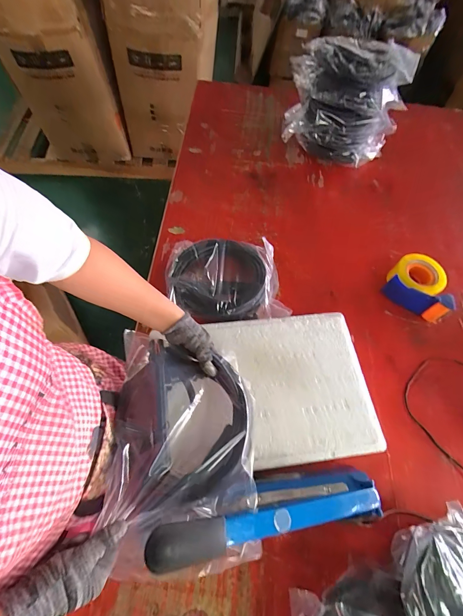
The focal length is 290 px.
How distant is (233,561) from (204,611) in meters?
0.175

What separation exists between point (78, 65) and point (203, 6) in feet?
2.215

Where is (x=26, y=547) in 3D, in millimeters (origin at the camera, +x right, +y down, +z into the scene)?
(-203, 237, 283)

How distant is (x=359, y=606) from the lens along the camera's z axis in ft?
1.289

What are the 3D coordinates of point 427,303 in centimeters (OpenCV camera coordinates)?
(44.6, -1.1, 65.5)

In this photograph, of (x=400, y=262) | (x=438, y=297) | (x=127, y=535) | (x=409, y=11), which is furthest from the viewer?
(x=409, y=11)

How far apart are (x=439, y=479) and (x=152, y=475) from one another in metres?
0.530

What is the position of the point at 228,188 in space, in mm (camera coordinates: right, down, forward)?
(-10, -368, 883)

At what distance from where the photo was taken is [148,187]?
1.703 meters

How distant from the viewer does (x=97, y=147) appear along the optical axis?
166.7 centimetres

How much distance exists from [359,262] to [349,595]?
65.9 cm

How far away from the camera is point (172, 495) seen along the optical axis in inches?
16.26

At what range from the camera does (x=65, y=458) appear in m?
0.324

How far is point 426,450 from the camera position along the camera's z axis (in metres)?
0.575

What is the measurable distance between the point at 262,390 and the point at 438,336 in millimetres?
446

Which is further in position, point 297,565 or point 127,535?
point 297,565

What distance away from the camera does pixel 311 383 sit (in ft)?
1.843

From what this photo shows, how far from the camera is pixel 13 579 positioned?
0.318 metres

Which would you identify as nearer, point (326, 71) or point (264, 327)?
point (264, 327)

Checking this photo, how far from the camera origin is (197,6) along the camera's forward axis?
1370 millimetres

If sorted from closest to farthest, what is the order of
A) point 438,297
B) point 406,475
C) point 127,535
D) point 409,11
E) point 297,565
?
point 127,535
point 297,565
point 406,475
point 438,297
point 409,11

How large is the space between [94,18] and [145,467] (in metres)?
1.875

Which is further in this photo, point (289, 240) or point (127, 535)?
point (289, 240)
